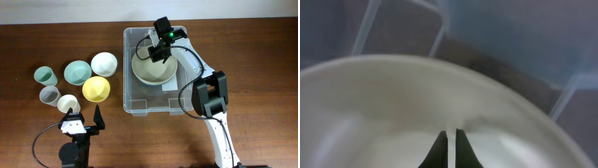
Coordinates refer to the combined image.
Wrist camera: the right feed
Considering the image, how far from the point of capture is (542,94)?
4.51 inches

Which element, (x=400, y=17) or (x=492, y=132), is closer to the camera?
(x=492, y=132)

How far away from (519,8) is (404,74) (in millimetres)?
101

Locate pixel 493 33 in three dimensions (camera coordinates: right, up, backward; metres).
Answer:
(0.036, 0.040, -0.119)

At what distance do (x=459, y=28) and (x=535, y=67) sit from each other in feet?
0.22

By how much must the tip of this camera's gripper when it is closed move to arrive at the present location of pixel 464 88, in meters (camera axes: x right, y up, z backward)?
(0.012, 0.032, -0.011)

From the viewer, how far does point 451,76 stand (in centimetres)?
10.7

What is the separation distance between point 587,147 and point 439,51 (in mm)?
136

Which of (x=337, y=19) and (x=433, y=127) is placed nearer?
(x=433, y=127)

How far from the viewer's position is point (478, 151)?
0.362 ft

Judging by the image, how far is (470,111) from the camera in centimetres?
10.8

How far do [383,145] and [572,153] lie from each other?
0.464ft

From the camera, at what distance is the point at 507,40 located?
11.8 cm

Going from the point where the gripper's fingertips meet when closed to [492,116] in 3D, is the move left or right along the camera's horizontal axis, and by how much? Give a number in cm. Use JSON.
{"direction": "right", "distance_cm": 3.2}

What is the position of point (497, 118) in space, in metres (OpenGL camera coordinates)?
(0.035, -0.024, -0.105)

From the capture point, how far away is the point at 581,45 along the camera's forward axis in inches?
4.25

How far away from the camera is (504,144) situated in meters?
0.11

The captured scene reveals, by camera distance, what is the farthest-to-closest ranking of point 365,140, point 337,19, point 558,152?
1. point 337,19
2. point 365,140
3. point 558,152

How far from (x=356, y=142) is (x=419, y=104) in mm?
68

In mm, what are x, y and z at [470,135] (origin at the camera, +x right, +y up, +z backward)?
(17, -38, -110)

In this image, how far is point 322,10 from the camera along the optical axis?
0.492ft

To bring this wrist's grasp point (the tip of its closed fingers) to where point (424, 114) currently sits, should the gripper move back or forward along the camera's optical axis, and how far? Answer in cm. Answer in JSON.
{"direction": "forward", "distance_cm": 2.0}

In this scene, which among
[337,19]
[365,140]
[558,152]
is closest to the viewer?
[558,152]

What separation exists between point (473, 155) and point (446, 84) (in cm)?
5.4

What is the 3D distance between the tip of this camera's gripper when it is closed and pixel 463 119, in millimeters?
21

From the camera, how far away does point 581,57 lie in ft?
0.36

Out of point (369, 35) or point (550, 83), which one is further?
point (369, 35)
